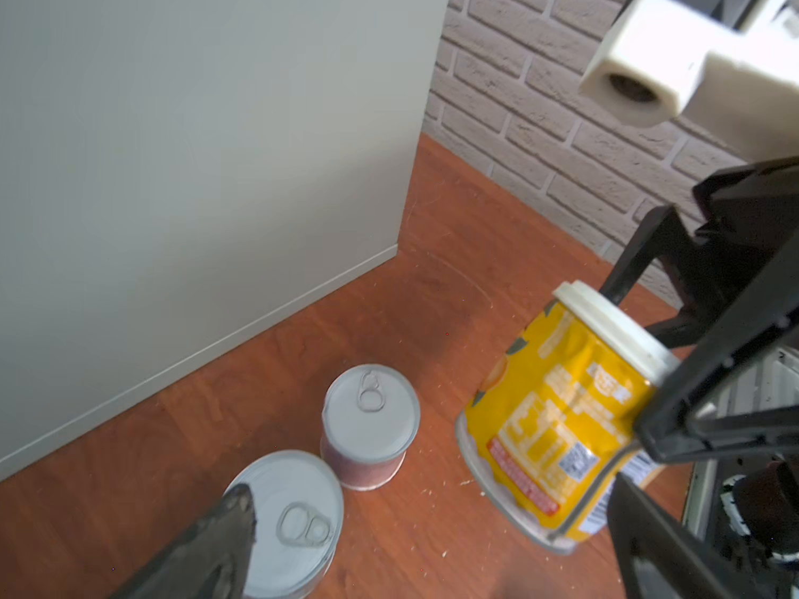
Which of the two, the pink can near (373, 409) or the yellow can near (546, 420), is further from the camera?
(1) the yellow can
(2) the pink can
(2)
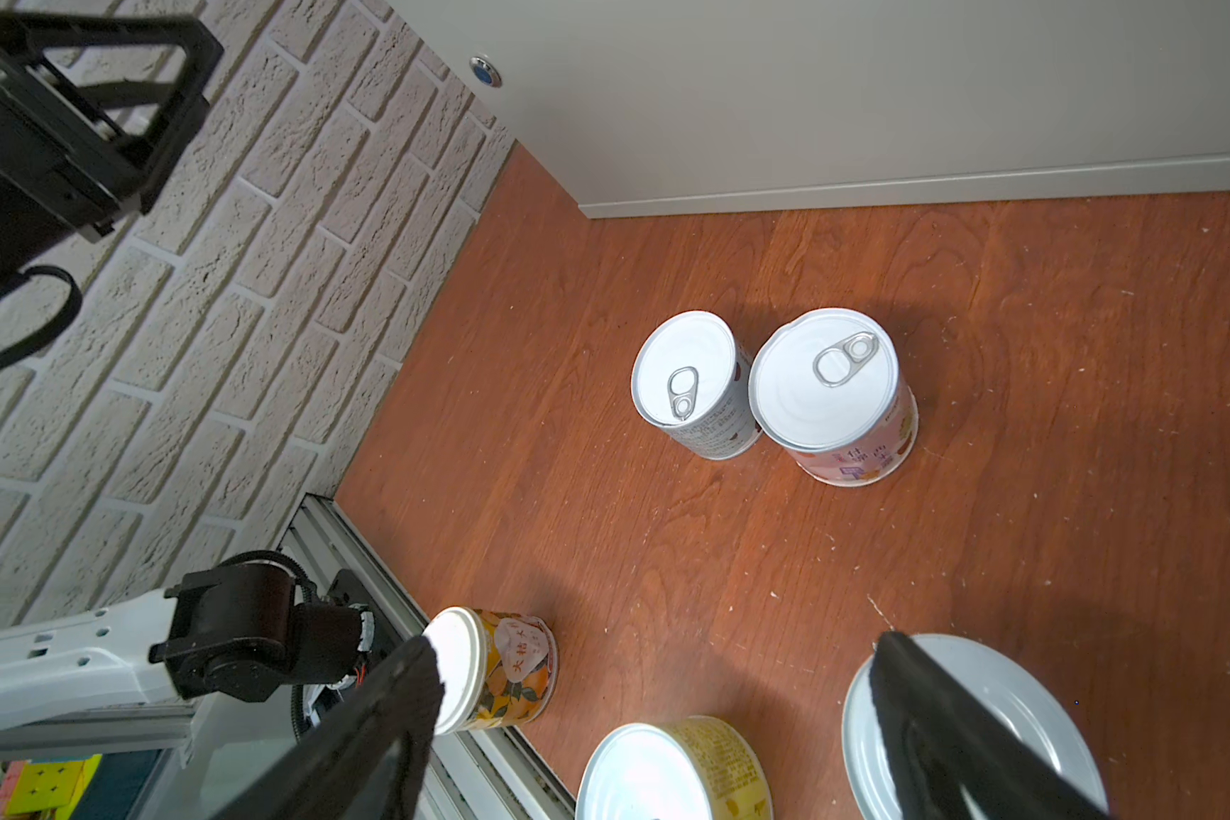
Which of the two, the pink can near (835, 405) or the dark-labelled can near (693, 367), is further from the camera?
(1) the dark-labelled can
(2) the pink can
(1)
